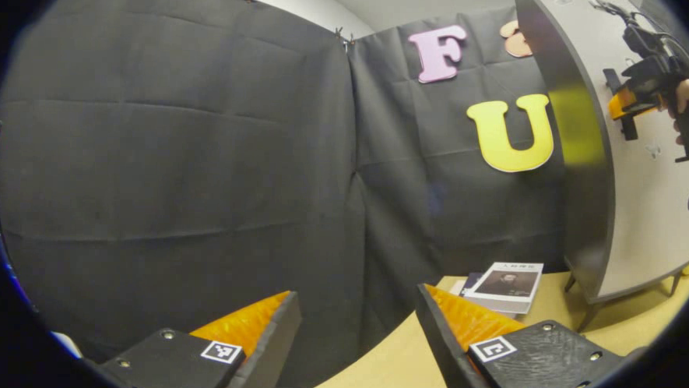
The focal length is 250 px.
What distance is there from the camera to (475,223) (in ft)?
2.84

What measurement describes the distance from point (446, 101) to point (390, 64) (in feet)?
1.22

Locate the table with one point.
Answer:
[388,386]

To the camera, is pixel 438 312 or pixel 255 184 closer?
pixel 438 312

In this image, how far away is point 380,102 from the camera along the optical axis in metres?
1.06

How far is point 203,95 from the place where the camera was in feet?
1.99

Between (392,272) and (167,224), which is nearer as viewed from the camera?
(167,224)

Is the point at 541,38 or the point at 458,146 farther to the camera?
the point at 458,146

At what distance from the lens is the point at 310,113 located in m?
0.94

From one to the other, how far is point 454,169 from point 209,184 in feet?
2.83

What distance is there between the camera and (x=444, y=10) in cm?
185.4

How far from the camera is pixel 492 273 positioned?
2.057 ft

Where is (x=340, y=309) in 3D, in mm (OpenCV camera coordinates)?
(-20, 538, 917)

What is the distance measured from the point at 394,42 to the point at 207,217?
122.6cm

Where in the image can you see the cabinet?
[637,200]

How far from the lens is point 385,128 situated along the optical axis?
1037 mm

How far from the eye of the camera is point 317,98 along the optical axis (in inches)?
38.80

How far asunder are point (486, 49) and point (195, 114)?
3.915 ft

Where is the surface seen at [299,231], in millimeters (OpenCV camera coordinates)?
(-155, 146, 836)
